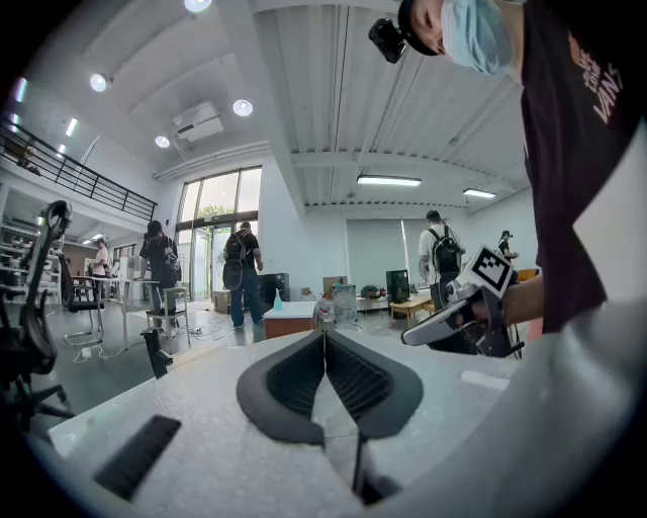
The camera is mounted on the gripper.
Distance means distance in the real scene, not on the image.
1. Judging from the image, how far is the spot at (376,204) from the spot at (299,324)?
4.19 m.
2. depth of the spot at (376,204)
4.36 m.
3. What's the z-distance of the spot at (208,205) from the camera?
4.47 m.
4. Depth estimate for the spot at (201,354), please.
1.17 m.
5. Compare the depth of the spot at (307,244) and the spot at (299,324); which is closer to the camera?
The spot at (299,324).
6. I'm checking: the spot at (220,166) further than 2 m from the camera? True or false?
True.
